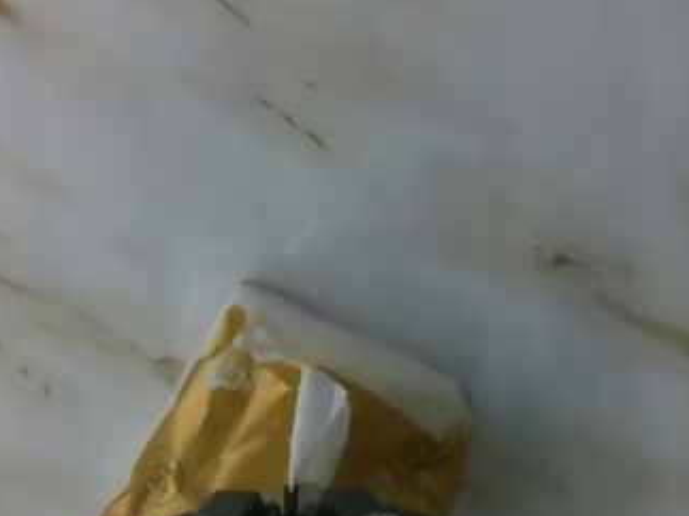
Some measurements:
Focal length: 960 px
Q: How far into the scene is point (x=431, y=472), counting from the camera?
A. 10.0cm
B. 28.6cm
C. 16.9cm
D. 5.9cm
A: B. 28.6cm
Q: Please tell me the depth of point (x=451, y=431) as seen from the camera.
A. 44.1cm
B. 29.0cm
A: B. 29.0cm
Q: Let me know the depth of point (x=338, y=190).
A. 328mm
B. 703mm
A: A. 328mm
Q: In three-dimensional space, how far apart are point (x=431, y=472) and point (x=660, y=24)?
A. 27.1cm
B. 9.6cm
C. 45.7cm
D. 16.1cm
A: D. 16.1cm
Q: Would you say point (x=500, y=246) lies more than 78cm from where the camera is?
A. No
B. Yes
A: A. No
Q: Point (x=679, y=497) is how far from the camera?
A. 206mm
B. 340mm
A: B. 340mm
